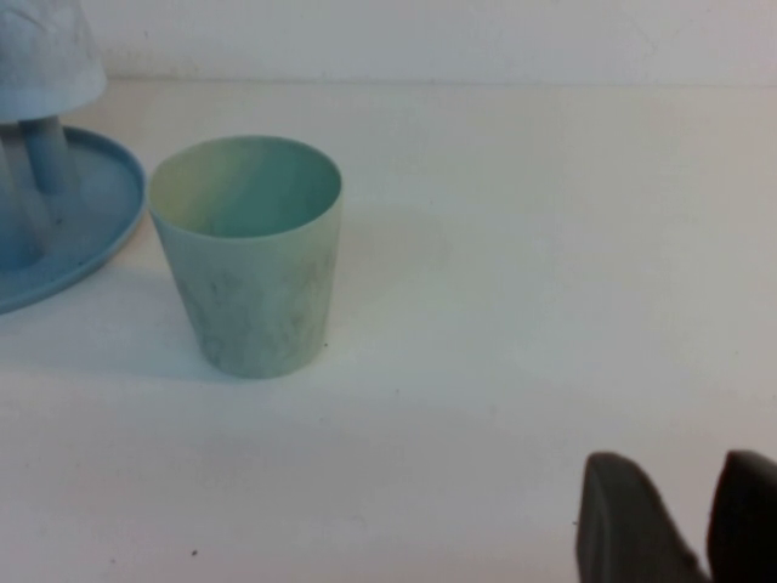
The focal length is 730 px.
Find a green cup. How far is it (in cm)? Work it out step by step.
Position in the image: (247, 207)
Edge pixels: (245, 136), (245, 375)
Size in pixels = 375 - 136 = 239 px
Physical size ~ 10.5 cm
Distance from the camera = focal length * physical size / size in pixels = 730 * 10.5 / 239 = 32.1 cm
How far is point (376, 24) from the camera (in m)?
0.544
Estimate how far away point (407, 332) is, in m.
0.354
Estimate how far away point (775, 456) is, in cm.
30.3
